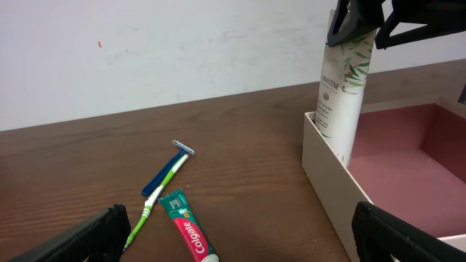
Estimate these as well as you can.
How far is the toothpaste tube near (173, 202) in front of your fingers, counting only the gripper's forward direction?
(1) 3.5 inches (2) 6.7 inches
(2) 6.7 inches
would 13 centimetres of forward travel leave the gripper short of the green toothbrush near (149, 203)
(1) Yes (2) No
(1) Yes
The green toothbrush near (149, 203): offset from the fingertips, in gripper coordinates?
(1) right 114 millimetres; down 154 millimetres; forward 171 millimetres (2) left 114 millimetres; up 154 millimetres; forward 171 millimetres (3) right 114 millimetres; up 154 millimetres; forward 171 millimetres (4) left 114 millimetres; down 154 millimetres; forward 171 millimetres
(4) left 114 millimetres; down 154 millimetres; forward 171 millimetres
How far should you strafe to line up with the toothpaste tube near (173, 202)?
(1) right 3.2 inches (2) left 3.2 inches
(2) left 3.2 inches
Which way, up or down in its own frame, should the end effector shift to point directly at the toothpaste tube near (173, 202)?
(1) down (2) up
(1) down
